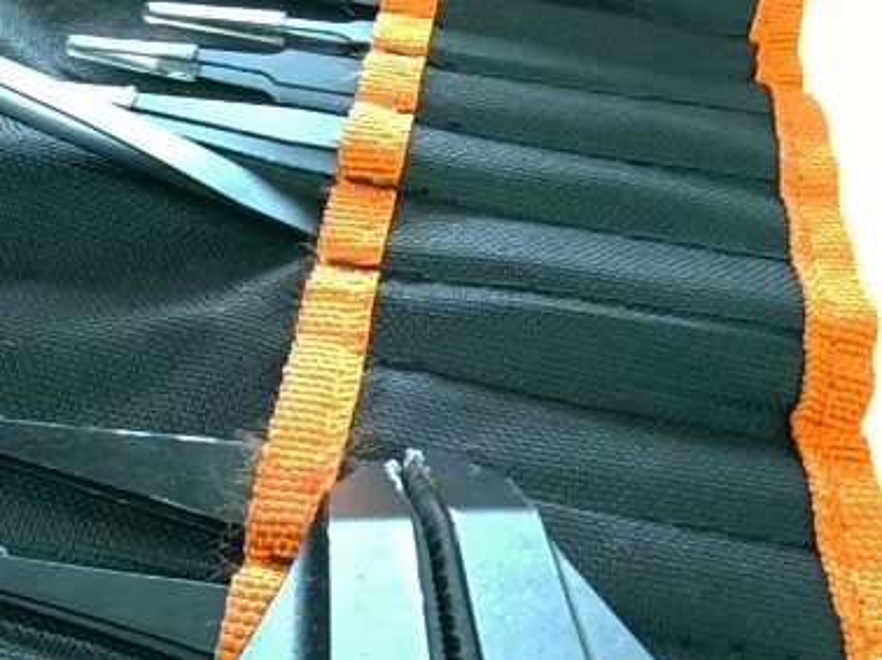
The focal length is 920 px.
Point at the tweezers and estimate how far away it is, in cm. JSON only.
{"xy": [313, 80], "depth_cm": 14.8}
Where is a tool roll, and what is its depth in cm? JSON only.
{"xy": [563, 283], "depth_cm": 12.4}
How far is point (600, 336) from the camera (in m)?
0.118
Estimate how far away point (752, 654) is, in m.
0.099
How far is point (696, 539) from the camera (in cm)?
10.5
